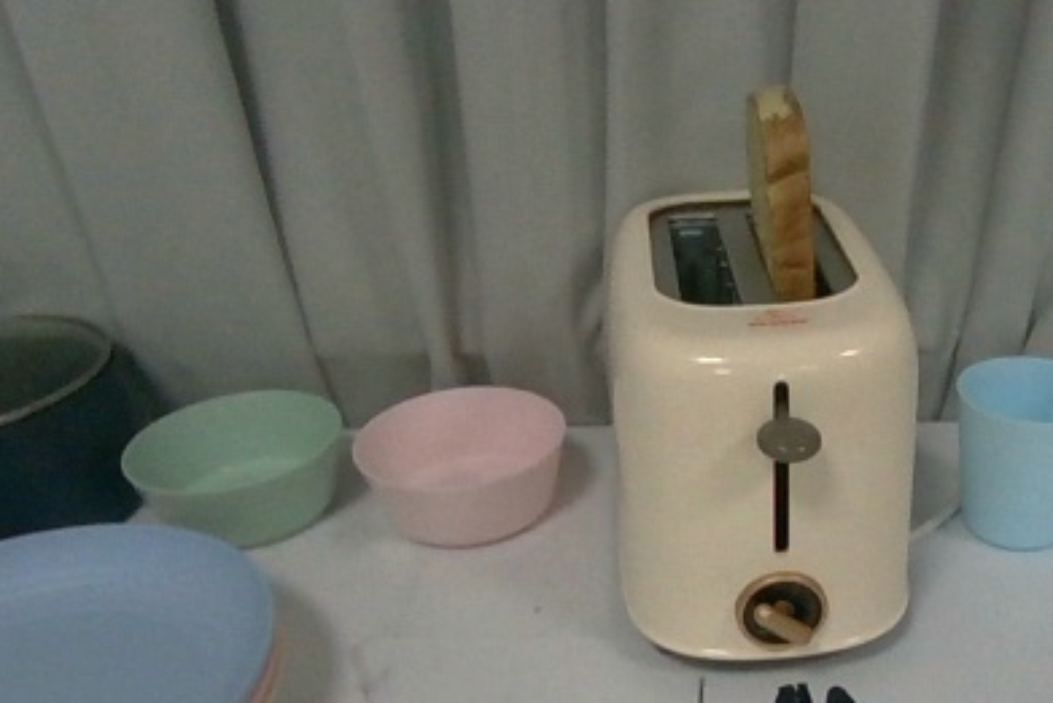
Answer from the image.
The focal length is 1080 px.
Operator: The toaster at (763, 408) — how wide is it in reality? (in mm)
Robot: 124 mm.
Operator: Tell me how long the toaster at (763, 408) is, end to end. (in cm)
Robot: 20.1 cm.
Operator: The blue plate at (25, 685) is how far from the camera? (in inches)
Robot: 18.8 in.
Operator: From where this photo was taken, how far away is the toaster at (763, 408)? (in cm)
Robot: 41.5 cm.
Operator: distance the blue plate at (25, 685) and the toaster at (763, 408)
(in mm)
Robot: 353 mm.
